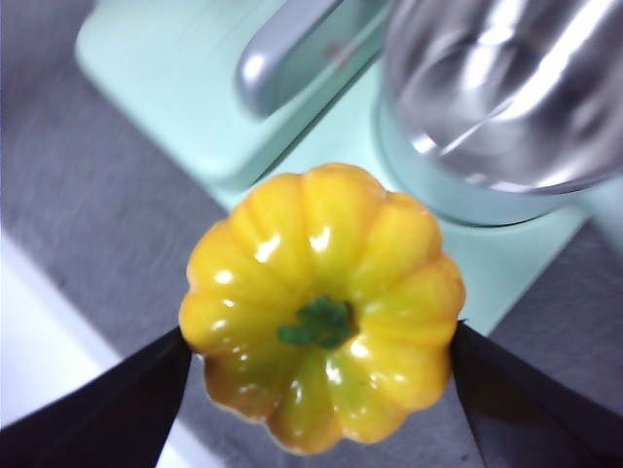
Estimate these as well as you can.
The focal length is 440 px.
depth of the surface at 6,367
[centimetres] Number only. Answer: 36.4
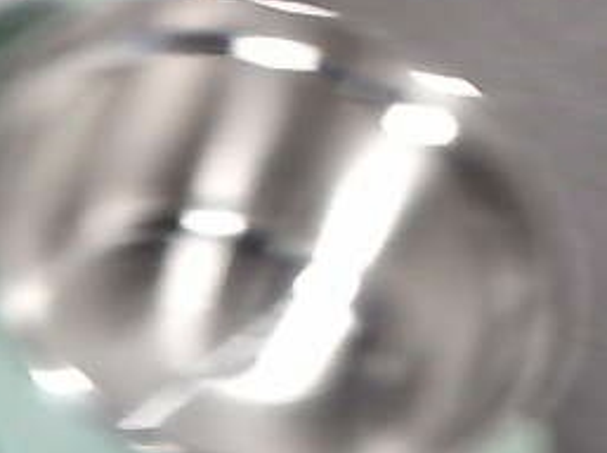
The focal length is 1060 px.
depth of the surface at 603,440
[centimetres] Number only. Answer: 44.4
